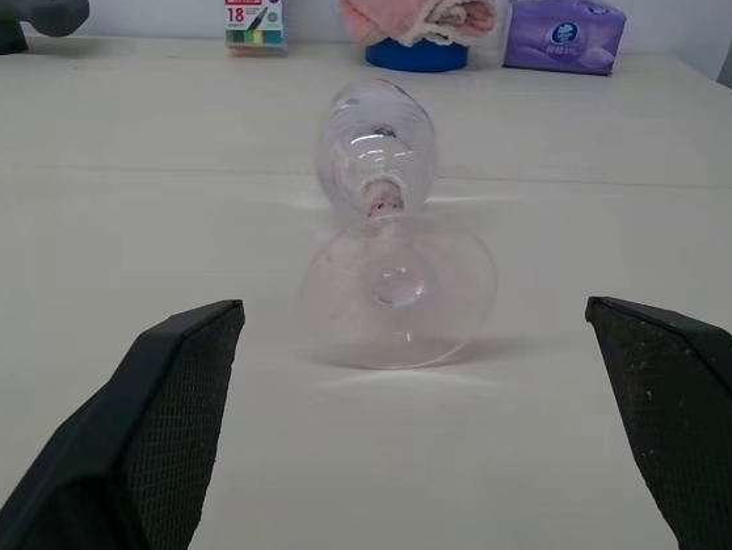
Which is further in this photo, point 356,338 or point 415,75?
point 415,75

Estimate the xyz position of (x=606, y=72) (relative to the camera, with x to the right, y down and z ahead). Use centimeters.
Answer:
(27.1, -22.8, 57.4)

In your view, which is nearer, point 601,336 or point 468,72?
point 601,336

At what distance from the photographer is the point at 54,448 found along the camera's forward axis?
0.061 meters

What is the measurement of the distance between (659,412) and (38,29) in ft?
2.137

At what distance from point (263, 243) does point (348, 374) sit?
0.098 metres

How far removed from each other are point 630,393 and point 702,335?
0.018 m

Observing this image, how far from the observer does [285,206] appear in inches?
11.53

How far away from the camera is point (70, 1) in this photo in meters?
0.544

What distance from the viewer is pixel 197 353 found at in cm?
7.9

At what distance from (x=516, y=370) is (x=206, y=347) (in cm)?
14.0

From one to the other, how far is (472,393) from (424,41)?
17.72 inches

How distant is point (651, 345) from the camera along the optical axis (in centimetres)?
8.2

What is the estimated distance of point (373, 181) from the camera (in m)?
0.240

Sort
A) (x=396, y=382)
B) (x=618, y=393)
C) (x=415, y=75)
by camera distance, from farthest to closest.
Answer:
(x=415, y=75) → (x=396, y=382) → (x=618, y=393)

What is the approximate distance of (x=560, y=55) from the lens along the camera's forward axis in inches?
22.48

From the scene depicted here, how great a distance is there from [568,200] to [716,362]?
0.855ft

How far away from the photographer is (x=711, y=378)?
69 mm

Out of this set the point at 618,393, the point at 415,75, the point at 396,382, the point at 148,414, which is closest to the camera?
the point at 148,414

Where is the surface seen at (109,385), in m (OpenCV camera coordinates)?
(-0.034, 0.015, 0.068)

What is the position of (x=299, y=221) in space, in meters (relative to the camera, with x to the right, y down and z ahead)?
(-0.036, -0.029, 0.279)

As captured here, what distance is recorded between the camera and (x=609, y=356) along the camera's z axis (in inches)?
3.77

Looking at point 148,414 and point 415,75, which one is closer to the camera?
point 148,414
